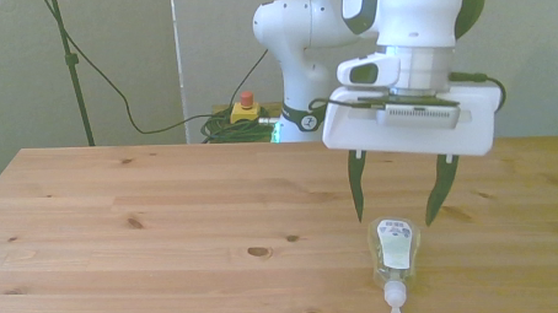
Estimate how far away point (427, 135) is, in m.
0.577
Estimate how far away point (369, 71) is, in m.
0.551
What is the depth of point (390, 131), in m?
0.582
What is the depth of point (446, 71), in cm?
54.1
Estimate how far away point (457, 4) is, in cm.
52.1
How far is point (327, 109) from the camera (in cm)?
58.3
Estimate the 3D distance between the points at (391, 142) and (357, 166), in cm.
5.1
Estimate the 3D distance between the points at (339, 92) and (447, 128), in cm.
13.4
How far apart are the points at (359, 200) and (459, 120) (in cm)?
15.1
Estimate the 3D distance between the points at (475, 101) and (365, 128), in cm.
12.4
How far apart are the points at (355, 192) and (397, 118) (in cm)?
10.6
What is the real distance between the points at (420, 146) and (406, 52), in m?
0.118
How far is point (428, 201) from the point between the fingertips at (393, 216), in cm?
4.6
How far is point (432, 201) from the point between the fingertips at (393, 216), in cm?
5.1
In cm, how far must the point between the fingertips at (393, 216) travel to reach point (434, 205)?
5.2
